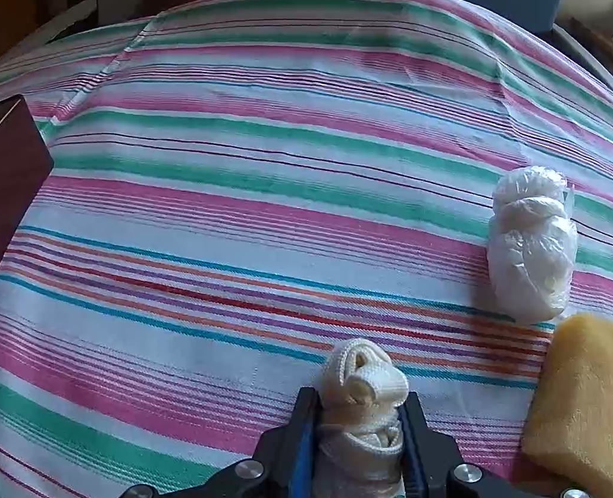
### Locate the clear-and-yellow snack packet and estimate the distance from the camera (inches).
This image doesn't seem to have a clear-and-yellow snack packet in it.

